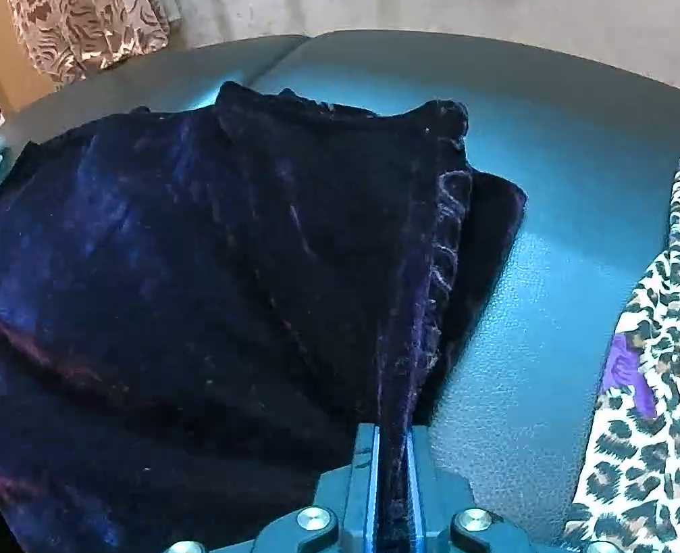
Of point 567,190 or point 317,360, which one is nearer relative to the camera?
point 317,360

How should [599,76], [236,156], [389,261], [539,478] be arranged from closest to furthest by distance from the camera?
[539,478], [389,261], [236,156], [599,76]

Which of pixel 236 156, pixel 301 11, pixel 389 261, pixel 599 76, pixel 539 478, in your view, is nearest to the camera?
pixel 539 478

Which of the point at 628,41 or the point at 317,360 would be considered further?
the point at 628,41

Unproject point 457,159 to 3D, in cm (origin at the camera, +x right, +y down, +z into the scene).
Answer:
(5.6, -5.8, 19.3)

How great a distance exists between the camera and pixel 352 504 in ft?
0.242

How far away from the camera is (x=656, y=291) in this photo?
144mm

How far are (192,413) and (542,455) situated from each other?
12.8 cm

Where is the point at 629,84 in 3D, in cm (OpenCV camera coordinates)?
(27.5, -20.0, 30.6)

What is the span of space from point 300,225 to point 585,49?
22.09 inches

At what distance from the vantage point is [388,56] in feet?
1.262

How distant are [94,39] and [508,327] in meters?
0.908

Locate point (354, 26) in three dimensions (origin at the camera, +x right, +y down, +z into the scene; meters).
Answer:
(0.012, -0.430, 0.624)

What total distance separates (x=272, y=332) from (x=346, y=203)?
0.236 feet

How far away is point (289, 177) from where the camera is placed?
21.3 cm

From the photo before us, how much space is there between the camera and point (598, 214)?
197 mm

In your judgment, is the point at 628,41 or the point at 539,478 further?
the point at 628,41

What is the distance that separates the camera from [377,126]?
231 mm

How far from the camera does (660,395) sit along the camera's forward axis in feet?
0.380

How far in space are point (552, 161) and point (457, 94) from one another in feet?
0.370

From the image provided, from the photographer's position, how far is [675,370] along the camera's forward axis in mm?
118

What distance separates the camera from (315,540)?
65 mm

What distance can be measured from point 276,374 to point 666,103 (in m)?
0.410
